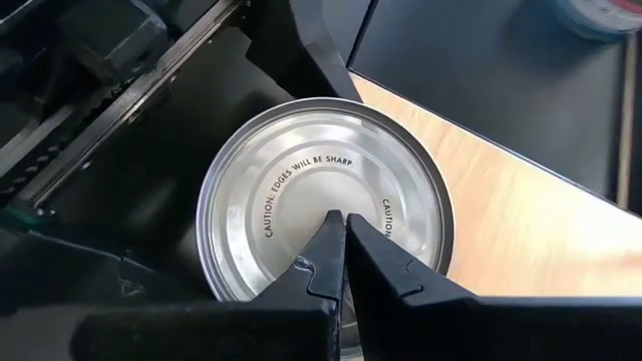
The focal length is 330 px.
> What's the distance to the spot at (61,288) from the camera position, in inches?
I'd estimate 5.3 in.
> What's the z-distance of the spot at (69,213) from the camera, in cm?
Maybe 14.3 cm.
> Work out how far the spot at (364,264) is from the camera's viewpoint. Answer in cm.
Estimated at 8.0 cm.
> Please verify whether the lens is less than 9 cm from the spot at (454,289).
yes
